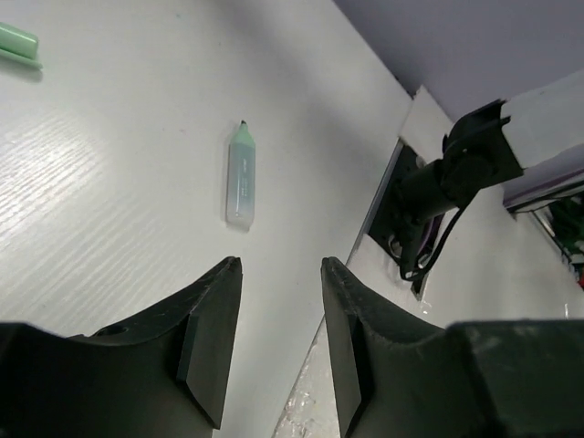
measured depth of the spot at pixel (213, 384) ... 99 mm.
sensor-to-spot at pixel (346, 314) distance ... 85 mm.
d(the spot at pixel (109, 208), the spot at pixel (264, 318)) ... 137 mm.
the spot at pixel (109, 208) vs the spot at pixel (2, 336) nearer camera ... The spot at pixel (2, 336).
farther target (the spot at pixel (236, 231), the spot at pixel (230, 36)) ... The spot at pixel (230, 36).
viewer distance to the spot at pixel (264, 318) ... 278 mm.
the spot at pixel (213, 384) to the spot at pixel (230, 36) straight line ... 369 mm.
